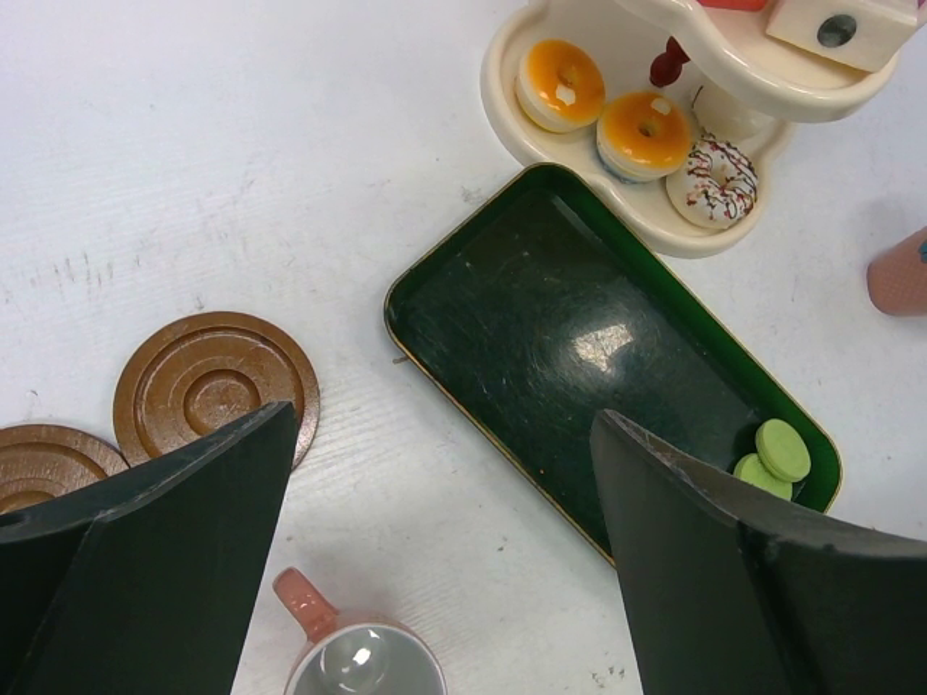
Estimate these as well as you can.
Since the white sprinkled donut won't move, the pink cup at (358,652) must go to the right in the image to meet it.
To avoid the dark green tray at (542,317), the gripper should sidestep left.
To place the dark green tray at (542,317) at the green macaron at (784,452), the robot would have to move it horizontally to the right in the image.
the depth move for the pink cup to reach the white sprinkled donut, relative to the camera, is farther
